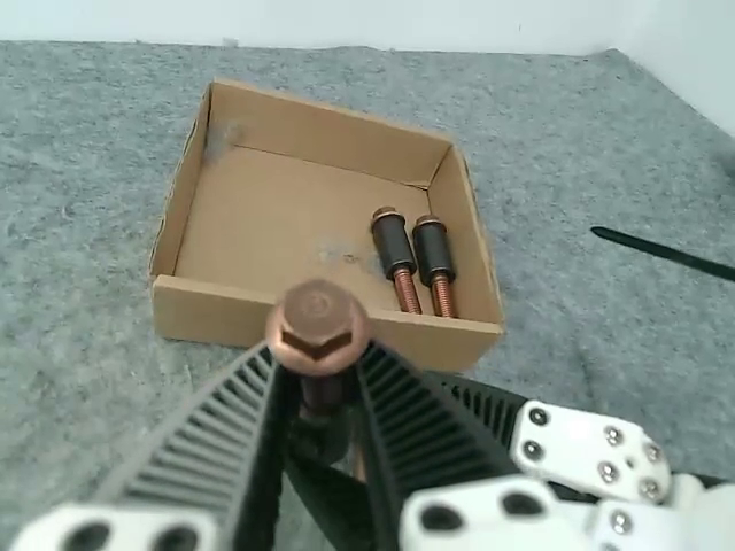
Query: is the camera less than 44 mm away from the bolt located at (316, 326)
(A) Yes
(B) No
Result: B
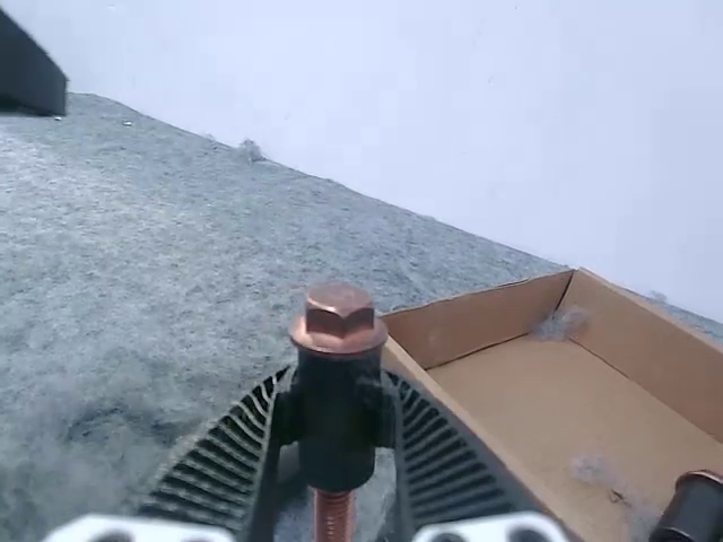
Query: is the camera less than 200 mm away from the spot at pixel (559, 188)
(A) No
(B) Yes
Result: A
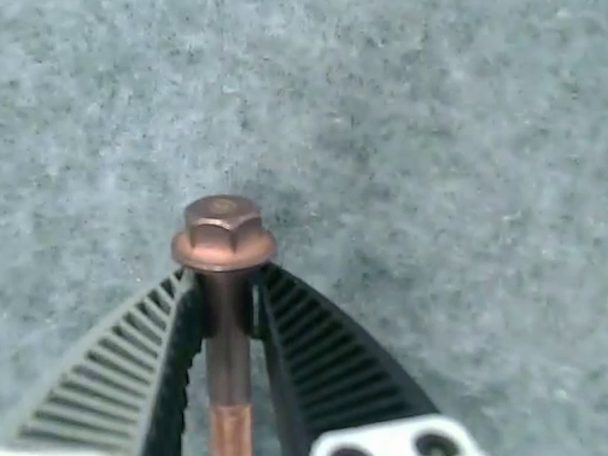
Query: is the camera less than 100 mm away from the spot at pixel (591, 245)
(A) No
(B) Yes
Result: A
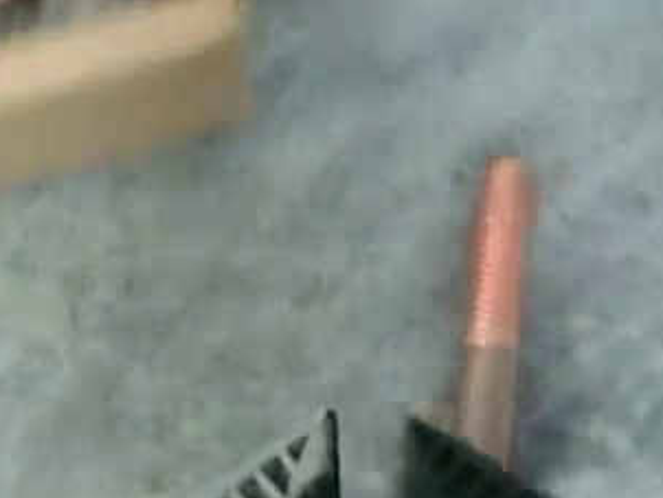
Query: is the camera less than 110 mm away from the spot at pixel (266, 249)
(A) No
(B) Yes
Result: A
